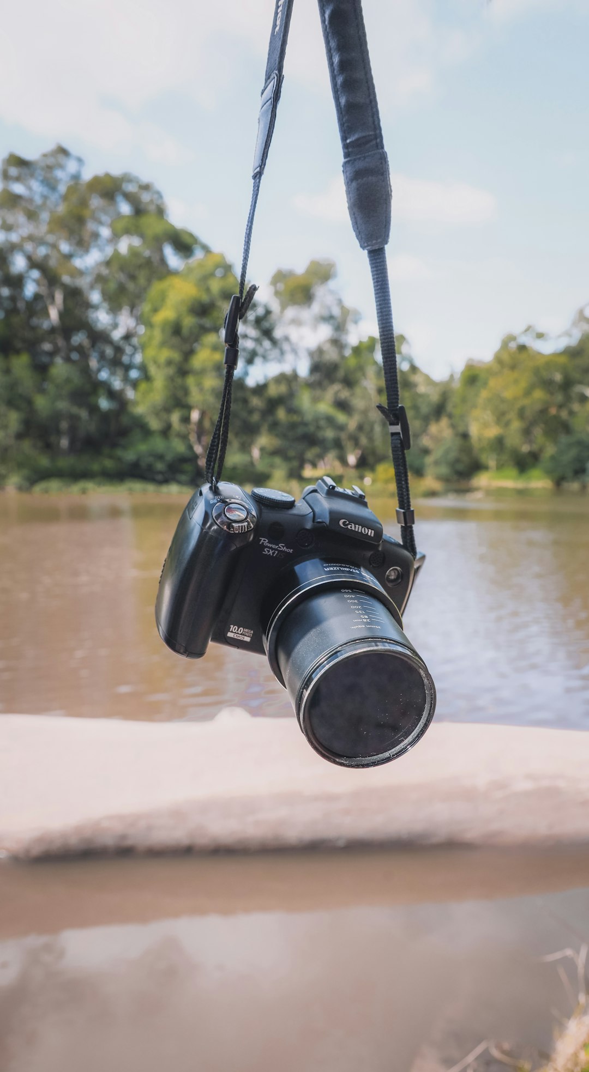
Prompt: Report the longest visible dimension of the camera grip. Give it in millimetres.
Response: 76

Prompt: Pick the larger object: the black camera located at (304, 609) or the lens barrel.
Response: black camera

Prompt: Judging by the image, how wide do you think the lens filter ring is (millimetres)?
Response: 61

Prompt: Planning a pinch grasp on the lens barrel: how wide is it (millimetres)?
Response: 58

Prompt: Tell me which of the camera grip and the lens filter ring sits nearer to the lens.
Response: lens filter ring

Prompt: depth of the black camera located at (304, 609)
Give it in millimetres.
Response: 493

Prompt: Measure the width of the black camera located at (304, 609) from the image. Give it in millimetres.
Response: 116

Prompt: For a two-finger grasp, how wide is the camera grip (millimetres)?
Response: 34

